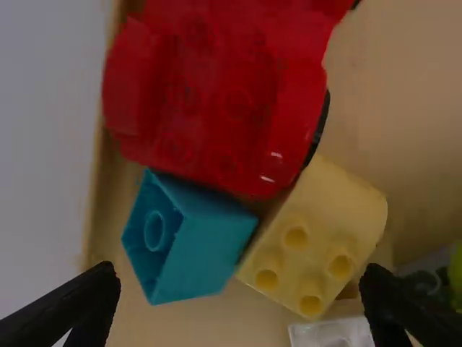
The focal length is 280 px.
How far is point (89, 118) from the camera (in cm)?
10.9
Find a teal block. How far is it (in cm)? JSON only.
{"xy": [191, 239], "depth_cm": 8.4}
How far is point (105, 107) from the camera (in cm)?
7.8
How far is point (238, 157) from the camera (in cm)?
8.0
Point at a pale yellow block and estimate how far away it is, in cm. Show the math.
Position in the image: (318, 239)
Endpoints: (278, 303), (359, 179)
Span in pixels = √((359 − 278)² + (303 − 179)²) = 148 px
True span ≈ 5.1 cm
Depth = focal length × true span / span in pixels = 280 × 5.1 / 148 = 9.6 cm
